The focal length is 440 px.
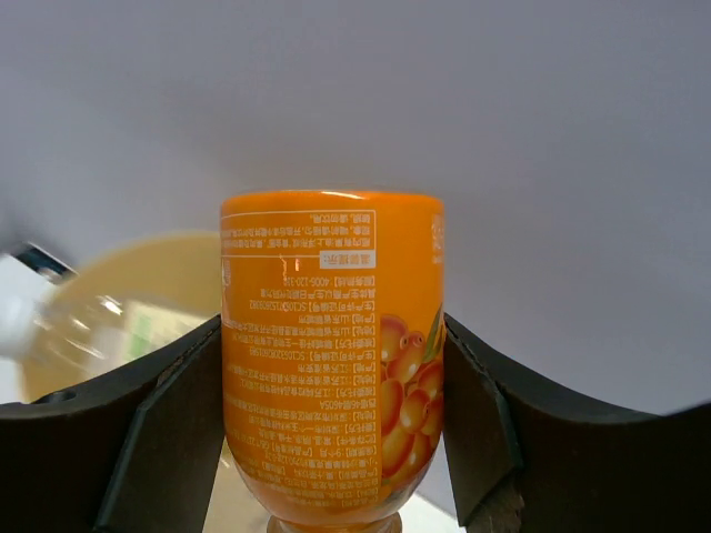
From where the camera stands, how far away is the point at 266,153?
1.185ft

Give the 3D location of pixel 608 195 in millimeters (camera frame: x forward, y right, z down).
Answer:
(248, 145, -44)

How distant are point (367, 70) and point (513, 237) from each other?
14.6 cm

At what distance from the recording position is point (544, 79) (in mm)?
236

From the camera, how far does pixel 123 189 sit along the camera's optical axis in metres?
0.497

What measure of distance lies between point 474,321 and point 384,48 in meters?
0.207

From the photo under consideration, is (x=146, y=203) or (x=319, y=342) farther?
(x=146, y=203)

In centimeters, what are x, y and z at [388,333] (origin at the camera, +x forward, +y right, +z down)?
(9.8, 0.7, 1.4)

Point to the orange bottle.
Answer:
[332,355]

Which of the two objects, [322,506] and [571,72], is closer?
[322,506]

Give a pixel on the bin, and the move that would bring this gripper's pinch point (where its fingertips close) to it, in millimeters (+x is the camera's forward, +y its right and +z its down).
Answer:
(106, 305), offset (231, -214, 12)

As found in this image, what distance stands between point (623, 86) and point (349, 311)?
8.41 inches

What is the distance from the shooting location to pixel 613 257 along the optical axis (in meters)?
0.264

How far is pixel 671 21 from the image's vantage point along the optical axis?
200mm

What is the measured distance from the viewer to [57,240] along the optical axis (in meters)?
0.662

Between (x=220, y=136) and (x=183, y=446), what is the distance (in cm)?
32.8

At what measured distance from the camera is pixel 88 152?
0.494 metres

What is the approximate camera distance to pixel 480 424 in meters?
0.097

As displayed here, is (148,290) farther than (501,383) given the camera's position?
Yes
